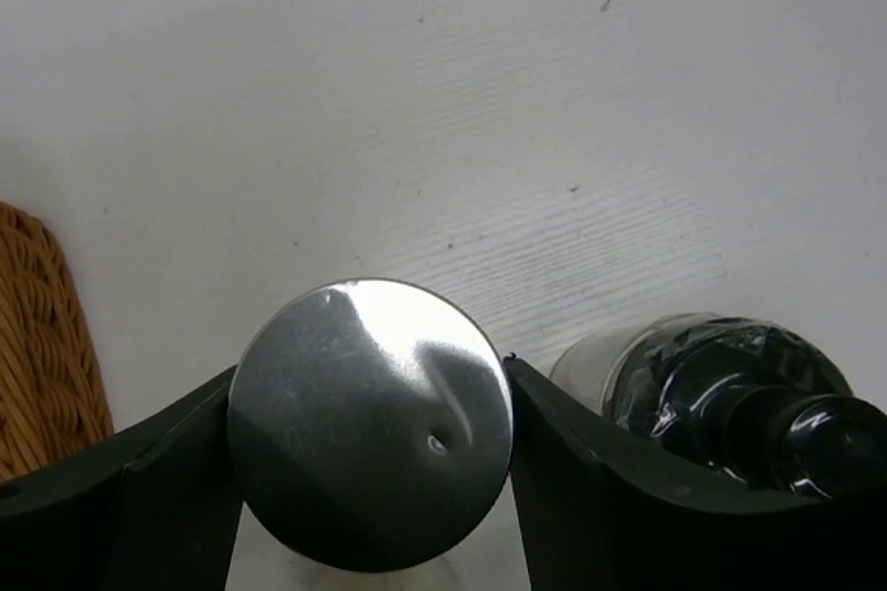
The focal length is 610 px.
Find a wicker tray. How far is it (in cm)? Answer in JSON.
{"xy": [5, 396], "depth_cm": 21.1}
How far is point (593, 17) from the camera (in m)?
0.28
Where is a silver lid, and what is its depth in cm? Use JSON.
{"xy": [370, 404], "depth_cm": 11.3}
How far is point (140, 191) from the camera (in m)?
0.28
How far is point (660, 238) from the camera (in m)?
0.27
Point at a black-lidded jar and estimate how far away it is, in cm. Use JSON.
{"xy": [738, 396], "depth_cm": 14.5}
